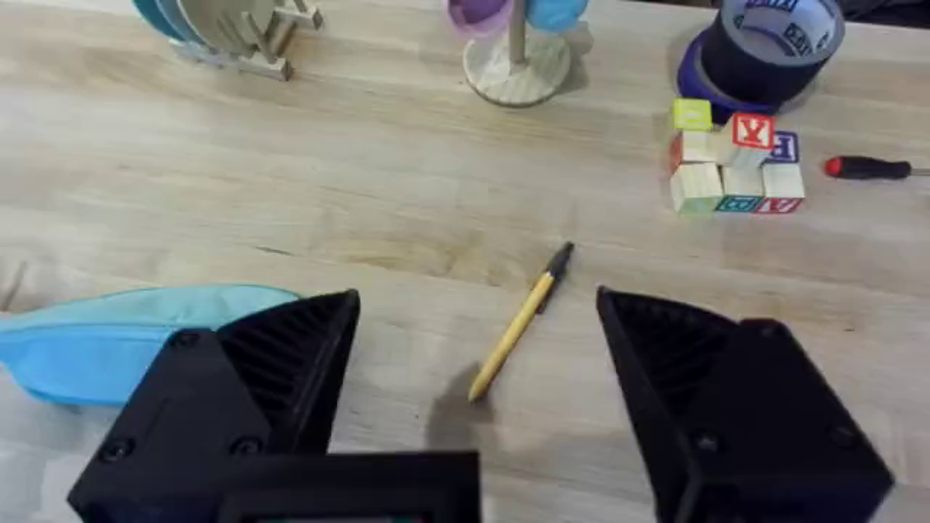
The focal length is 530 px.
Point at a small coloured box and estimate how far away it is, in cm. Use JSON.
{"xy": [695, 179], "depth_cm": 41.9}
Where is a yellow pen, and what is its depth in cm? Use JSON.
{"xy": [538, 299], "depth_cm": 41.1}
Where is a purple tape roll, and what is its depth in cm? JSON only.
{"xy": [695, 87], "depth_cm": 46.1}
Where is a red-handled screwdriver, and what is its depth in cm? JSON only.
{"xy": [850, 167], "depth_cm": 43.3}
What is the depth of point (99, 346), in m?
0.359
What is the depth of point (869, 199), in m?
0.437
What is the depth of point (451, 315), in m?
0.421
